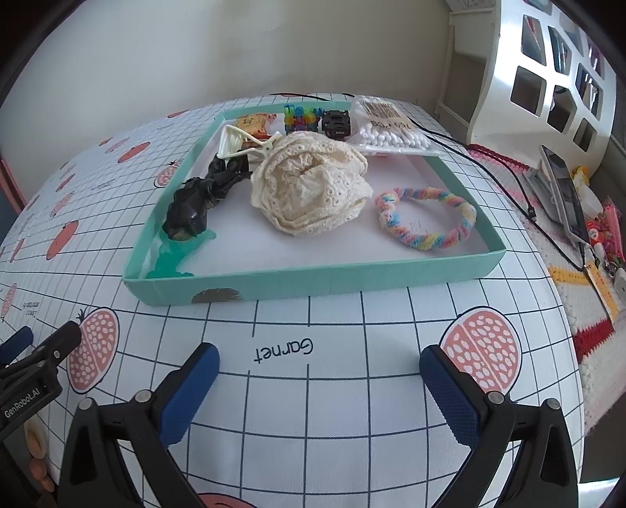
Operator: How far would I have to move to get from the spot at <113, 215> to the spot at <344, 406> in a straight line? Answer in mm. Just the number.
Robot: 289
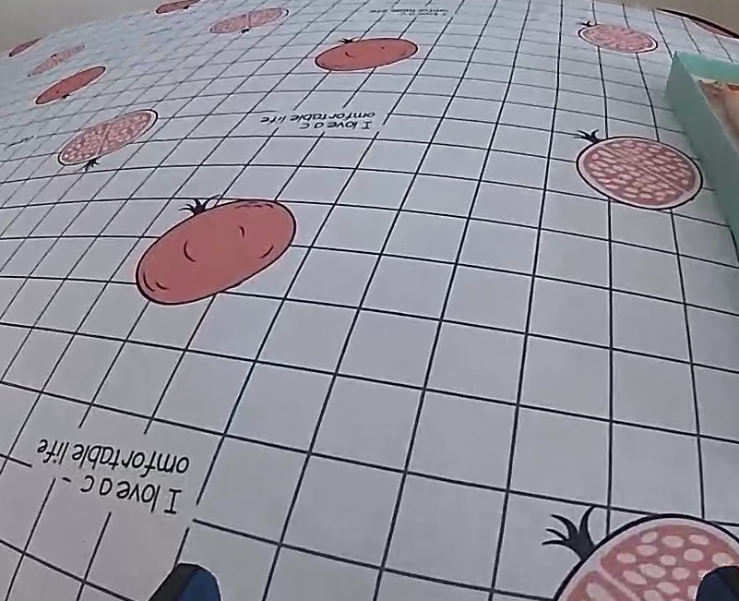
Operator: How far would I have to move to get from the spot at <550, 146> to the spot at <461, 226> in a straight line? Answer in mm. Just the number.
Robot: 83
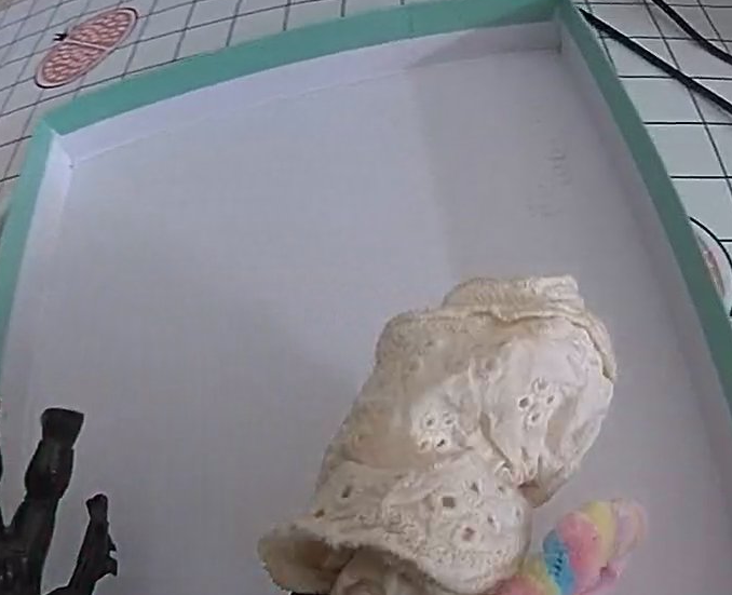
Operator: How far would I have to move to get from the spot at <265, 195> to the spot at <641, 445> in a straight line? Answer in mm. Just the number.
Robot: 159
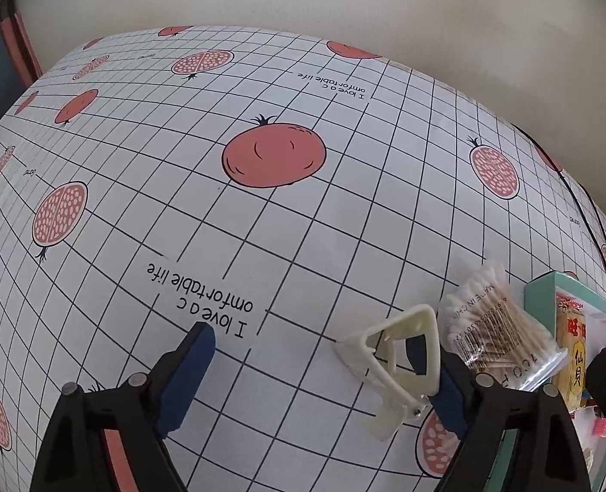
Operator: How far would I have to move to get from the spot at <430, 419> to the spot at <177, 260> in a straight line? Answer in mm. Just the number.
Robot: 168
